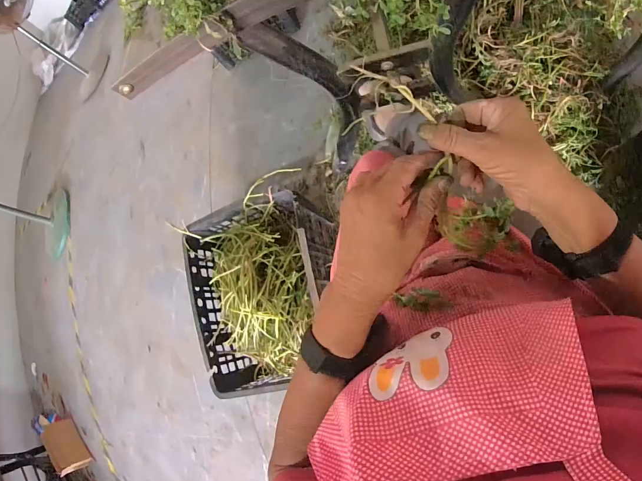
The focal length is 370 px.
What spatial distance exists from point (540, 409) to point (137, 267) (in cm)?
157.0

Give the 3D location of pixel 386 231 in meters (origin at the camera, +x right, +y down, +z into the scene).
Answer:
(0.047, -0.007, 0.259)

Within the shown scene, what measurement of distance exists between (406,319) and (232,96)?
1.33 m

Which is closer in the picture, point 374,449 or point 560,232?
point 374,449

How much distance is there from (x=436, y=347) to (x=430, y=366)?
0.02m

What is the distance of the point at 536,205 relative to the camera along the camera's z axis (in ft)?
0.79

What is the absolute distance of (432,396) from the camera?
20.4cm

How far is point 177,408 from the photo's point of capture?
1252mm

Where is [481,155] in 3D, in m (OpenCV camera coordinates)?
(0.117, -0.065, 0.248)

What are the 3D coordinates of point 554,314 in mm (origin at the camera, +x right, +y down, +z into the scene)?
(160, 54, 214)

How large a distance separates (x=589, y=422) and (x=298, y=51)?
625mm

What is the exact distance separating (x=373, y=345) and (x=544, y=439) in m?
0.21

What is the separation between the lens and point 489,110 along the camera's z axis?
252 millimetres

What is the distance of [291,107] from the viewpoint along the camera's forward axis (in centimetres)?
124.6

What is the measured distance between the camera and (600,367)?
16.8cm

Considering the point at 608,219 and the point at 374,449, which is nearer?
the point at 374,449

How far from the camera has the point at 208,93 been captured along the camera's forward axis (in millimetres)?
1467

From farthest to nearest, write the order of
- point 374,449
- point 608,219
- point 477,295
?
1. point 477,295
2. point 608,219
3. point 374,449

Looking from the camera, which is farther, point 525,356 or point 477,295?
point 477,295

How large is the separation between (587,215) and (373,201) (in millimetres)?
164

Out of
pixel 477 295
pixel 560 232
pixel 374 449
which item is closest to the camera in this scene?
pixel 374 449

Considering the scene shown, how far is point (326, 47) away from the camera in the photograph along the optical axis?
48.37 inches

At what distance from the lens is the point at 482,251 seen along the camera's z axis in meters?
0.36
